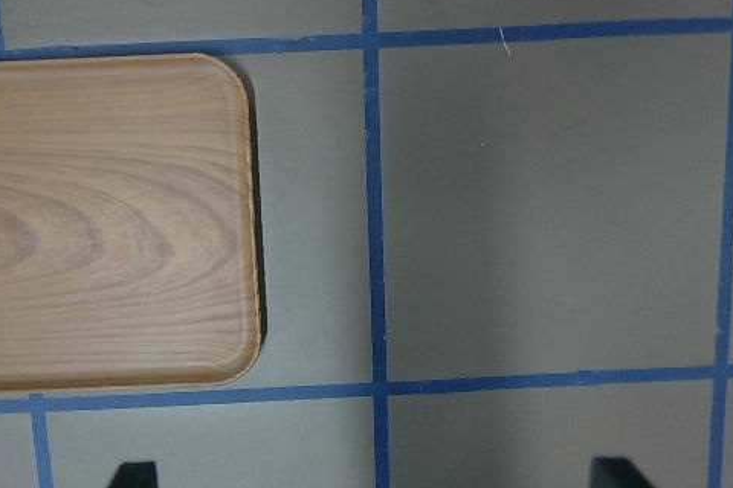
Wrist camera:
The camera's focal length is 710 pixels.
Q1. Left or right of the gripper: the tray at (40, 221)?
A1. Left.

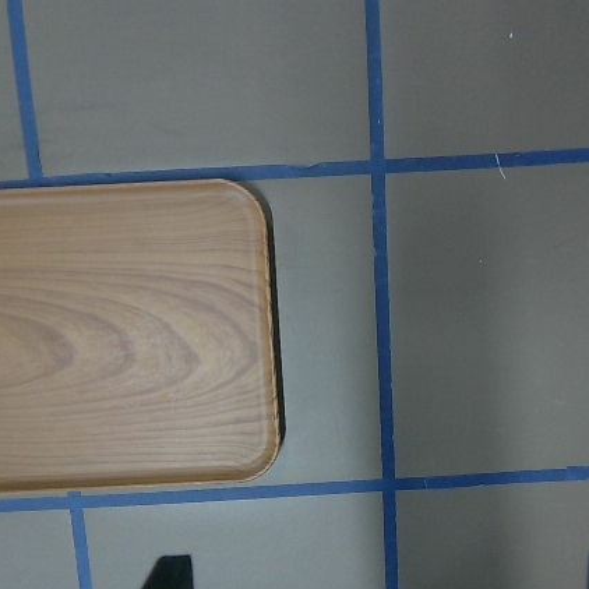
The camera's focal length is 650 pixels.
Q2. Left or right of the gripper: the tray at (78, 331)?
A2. Left.

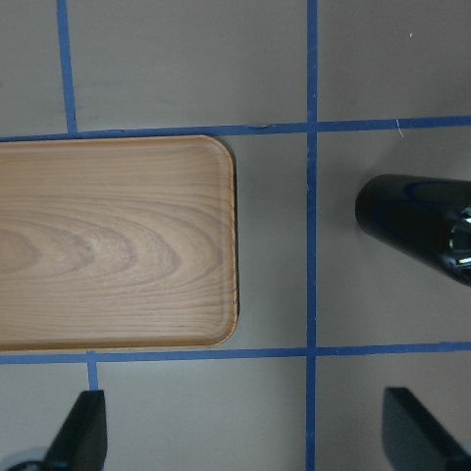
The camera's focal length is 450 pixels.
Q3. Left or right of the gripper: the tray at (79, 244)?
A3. Left.

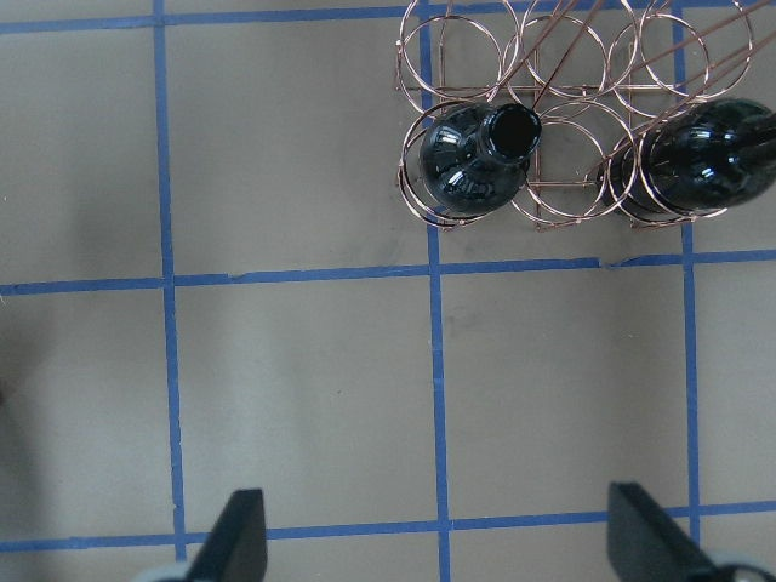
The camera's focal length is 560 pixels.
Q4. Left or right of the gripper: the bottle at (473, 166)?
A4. Right.

